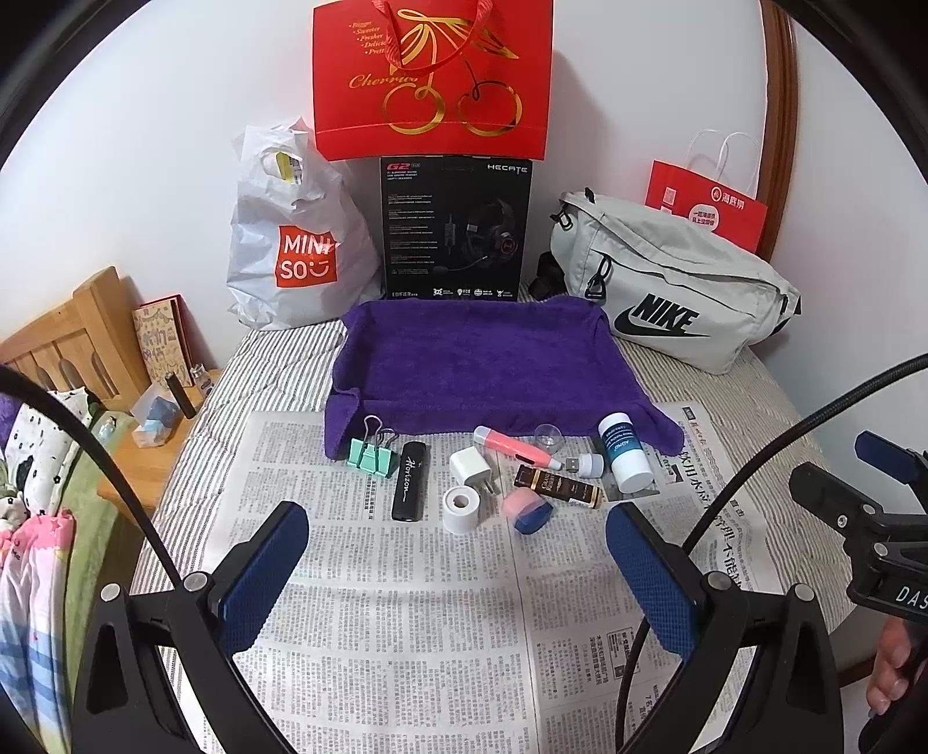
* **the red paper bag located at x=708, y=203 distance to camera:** 41.8 centimeters
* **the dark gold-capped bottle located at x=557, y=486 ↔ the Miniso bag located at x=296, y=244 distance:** 42.2 centimeters
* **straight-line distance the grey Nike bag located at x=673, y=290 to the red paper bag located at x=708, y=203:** 22.0 centimeters
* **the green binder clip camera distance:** 31.4 centimeters
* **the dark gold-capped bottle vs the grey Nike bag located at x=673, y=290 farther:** The grey Nike bag
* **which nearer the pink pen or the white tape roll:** The white tape roll
